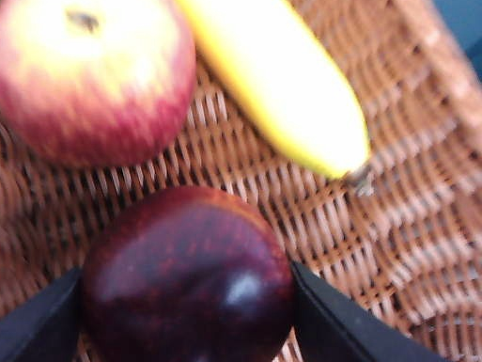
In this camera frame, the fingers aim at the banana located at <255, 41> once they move up.
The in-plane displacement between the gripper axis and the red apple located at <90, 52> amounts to 3 cm left and 6 cm up.
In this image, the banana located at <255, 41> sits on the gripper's right.
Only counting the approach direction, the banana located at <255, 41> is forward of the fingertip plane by 6 cm.
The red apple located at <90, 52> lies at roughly 13 cm from the camera.
